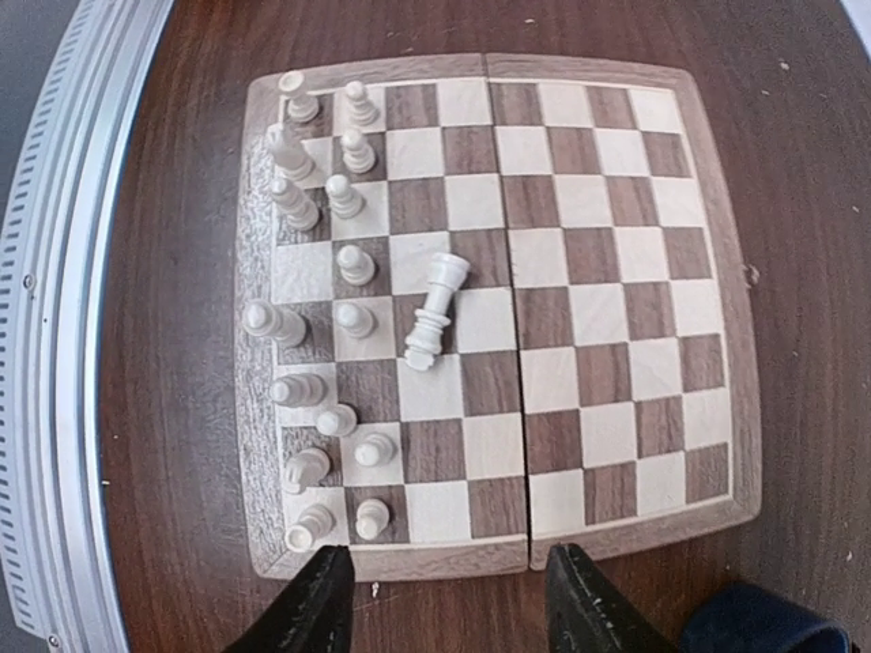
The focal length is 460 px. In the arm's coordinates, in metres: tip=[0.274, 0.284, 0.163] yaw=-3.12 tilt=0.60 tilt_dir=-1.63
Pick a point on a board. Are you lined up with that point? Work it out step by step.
Board: at (588, 395)
Where the gripper would land if lowered vertically: (437, 485)
Offset right in the picture ≈ 0.075 m
Offset up in the picture ≈ 0.040 m
Picture right, in the arm's axes = (cos(yaw), sin(yaw)) = (cos(-3.12), sin(-3.12)) = (-1.000, -0.022)
Picture up, in the arm's axes = (-sin(yaw), cos(yaw)) = (0.022, -1.000)
Move = offset right * picture right + offset up * picture up = 0.075 * (-1.000, -0.022) + 0.040 * (0.022, -1.000) = (-0.074, -0.042) m
New position = tip + move = (0.274, 0.284) + (-0.074, -0.042) = (0.200, 0.242) m
Length of the move = sqrt((-0.074)^2 + (-0.042)^2) = 0.085 m
Lined up (within 0.02 m)? 0.085 >= 0.02, so no
